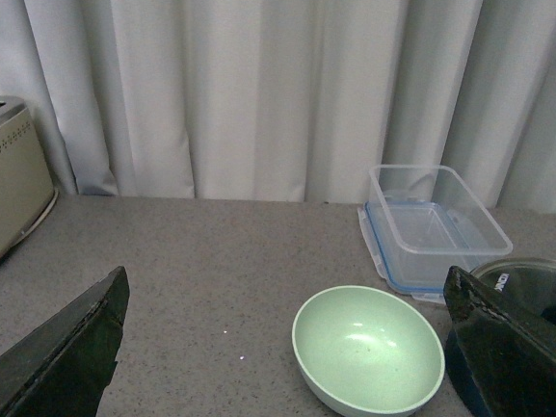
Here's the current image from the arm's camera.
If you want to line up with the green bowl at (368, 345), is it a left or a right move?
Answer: right
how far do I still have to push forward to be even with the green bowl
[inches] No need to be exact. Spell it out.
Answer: eight inches
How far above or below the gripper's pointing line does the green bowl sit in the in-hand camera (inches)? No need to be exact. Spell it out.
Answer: down by eleven inches
